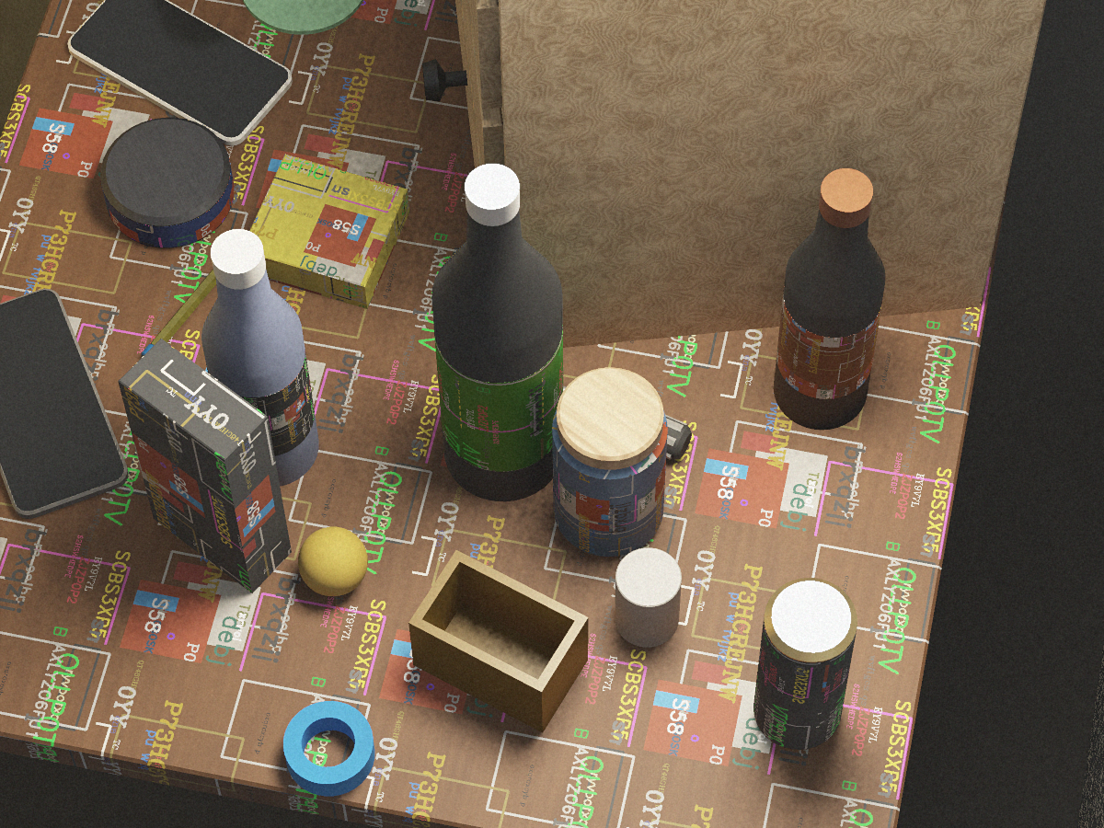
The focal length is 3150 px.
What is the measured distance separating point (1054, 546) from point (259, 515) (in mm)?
1213

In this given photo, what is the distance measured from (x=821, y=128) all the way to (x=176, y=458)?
42.4 cm

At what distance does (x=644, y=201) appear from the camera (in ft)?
6.195

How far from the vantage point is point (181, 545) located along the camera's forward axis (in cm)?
196.2

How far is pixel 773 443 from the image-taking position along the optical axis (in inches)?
78.49

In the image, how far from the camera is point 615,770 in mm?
1886

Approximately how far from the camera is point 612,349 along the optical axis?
202.9 cm

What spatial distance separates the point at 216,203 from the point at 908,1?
525mm

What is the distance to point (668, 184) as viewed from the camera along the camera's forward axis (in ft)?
6.153

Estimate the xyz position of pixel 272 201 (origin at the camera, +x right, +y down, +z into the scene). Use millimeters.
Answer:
(-182, -138, 2051)

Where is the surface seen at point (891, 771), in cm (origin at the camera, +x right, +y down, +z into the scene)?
(20.3, 21.4, 188.4)

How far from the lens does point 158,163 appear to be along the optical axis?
6.756ft

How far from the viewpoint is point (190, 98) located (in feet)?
6.944

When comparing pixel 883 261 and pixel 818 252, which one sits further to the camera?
pixel 883 261

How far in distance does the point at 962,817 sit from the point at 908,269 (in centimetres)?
91.9

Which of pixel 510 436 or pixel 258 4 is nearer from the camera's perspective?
pixel 510 436
